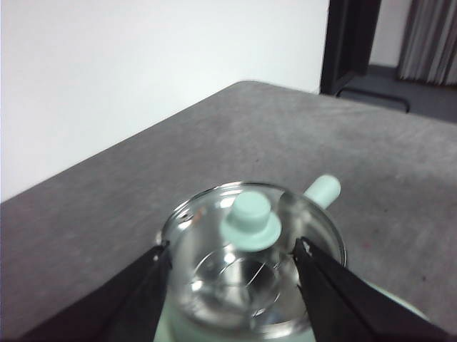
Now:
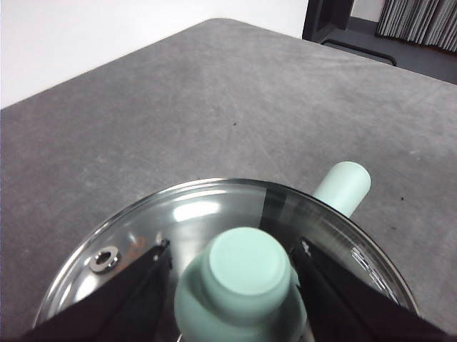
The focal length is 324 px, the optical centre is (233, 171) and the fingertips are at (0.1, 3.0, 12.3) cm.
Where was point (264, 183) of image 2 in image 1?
[269, 185]
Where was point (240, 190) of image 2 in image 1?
[254, 190]
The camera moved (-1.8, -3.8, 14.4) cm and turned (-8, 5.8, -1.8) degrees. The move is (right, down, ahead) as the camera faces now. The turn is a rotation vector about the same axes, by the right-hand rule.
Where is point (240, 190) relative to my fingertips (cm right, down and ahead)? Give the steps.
Same point in image 1: (254, 190)
Lens distortion: small
Corrected for the turn = (254, 190) rotated by (8, -5.8, 1.8) degrees = (221, 145)
Shift in y = 145 - 190 = -45 px
Pixels from centre = 145 - 171 = -26 px
Depth = (focal length * move down - pixels from centre * move ahead) / shift = (324 * (-3.8) - (-26) * 14.4) / (-45) = (-1231.2 - (-374.4)) / (-45) = -856.8 / (-45) = 19.0 cm
Right of the camera = (x - centre x) * depth / focal length = (240 - 233) * 19.0 / 324 = 0.4 cm
Down from the camera = (y - centre y) * depth / focal length = (190 - 171) * 19.0 / 324 = 1.1 cm
From the fingertips = (right, down, depth) - fingertips = (0.4, 1.1, 19.0) - (0.1, 3.0, 12.3) = (0.3, -1.9, 6.7) cm
Between the fingers? no
